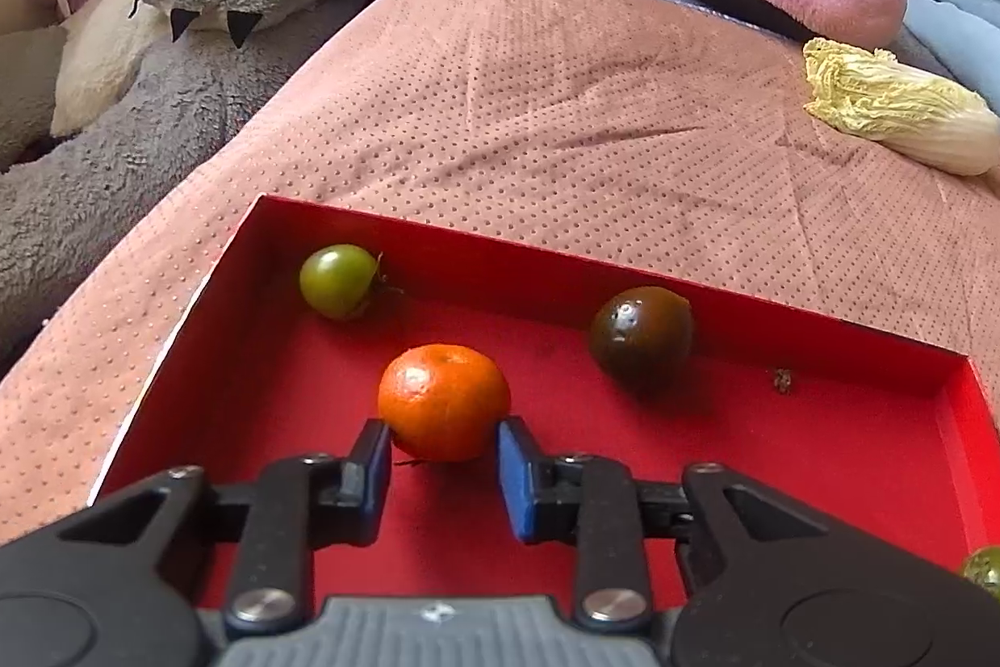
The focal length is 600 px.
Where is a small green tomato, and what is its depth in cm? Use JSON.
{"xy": [339, 275], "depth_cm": 20.2}
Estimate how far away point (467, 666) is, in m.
0.052
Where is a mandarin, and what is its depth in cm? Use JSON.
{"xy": [441, 396], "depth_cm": 15.0}
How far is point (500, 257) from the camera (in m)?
0.213
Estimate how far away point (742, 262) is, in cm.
27.1
